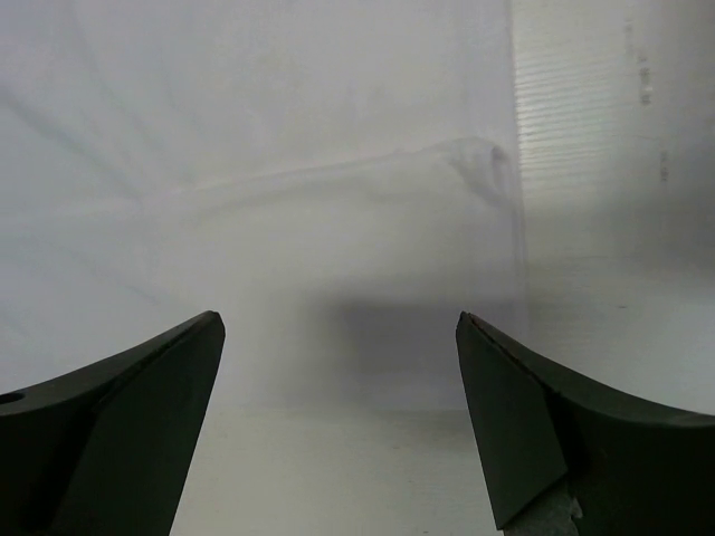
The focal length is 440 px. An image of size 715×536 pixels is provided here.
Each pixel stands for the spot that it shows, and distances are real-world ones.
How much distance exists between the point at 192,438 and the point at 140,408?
0.115ft

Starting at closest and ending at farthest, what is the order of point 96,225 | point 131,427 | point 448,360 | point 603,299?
point 131,427 → point 603,299 → point 448,360 → point 96,225

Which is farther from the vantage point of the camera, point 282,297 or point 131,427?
point 282,297

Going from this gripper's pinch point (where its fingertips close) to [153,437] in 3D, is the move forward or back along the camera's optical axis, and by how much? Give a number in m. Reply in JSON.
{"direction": "back", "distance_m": 0.050}

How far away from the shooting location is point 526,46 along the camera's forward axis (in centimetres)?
18.5

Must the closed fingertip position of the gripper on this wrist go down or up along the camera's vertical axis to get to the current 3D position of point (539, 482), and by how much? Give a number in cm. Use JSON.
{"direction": "down", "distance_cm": 2.4}

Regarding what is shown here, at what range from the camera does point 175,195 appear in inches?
9.32

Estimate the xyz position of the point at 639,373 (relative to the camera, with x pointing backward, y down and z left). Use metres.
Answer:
(-0.199, 0.045, -0.129)

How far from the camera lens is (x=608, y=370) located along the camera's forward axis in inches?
7.95

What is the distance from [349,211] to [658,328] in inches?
5.95

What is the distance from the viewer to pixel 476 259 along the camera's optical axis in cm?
20.6

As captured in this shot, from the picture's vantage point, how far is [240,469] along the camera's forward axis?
0.261m

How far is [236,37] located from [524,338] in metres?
0.202

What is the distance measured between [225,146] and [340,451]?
0.576 ft

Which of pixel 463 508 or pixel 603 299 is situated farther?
pixel 463 508

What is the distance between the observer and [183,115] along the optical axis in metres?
0.227

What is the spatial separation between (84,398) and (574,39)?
21.1 centimetres

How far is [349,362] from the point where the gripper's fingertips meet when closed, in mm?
87

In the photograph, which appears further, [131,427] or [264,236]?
[264,236]

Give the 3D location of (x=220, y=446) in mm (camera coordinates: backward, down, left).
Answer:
(-261, 103, 82)

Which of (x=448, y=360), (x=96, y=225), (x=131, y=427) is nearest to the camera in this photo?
(x=131, y=427)

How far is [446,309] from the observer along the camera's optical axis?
0.703ft

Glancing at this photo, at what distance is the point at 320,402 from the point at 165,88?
0.186 meters

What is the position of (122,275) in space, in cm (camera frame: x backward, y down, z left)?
(-25.5, 0.0, 13.8)

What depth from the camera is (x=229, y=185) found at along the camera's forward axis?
8.99 inches

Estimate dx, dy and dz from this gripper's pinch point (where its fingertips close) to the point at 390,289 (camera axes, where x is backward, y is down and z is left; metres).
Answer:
(-0.069, -0.009, -0.023)

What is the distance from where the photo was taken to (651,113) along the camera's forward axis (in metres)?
0.179
